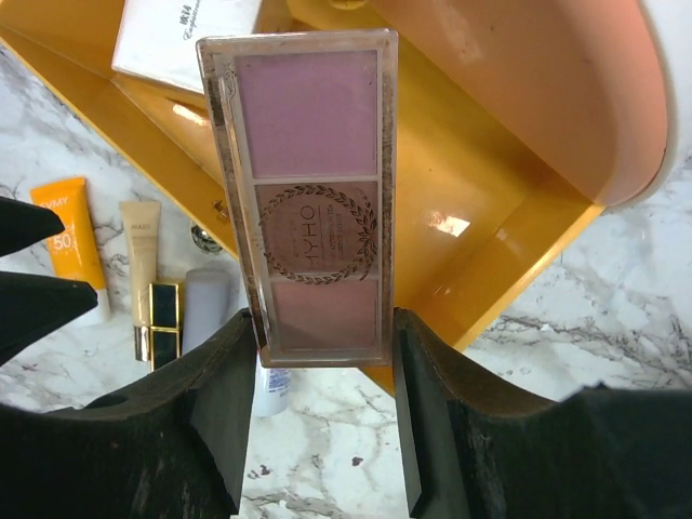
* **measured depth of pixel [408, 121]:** 21.8 centimeters
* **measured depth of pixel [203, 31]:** 17.4 centimeters
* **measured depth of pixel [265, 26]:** 18.3 centimeters
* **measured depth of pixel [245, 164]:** 10.9 centimeters
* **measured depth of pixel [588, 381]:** 32.9 centimeters
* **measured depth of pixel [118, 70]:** 17.9 centimeters
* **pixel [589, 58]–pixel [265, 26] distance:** 14.2 centimeters
